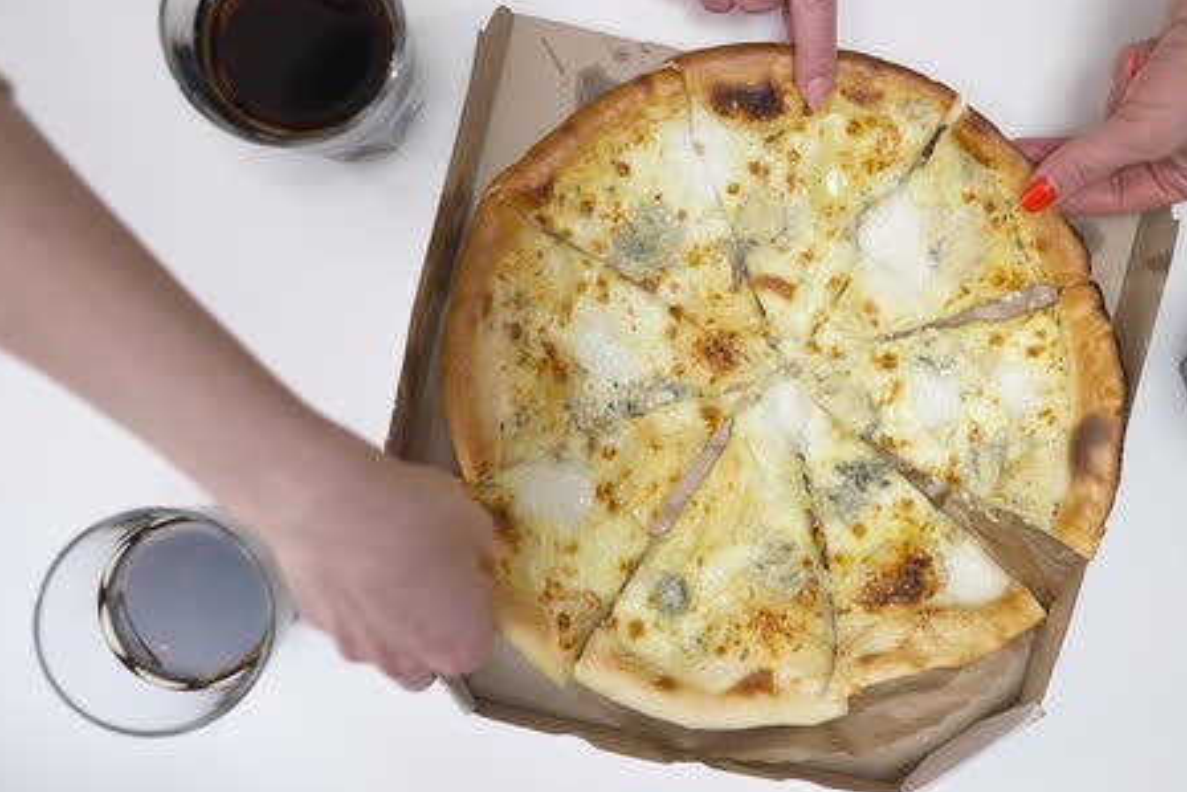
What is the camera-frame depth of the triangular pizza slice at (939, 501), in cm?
65.3
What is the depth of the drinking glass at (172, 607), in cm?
60.0
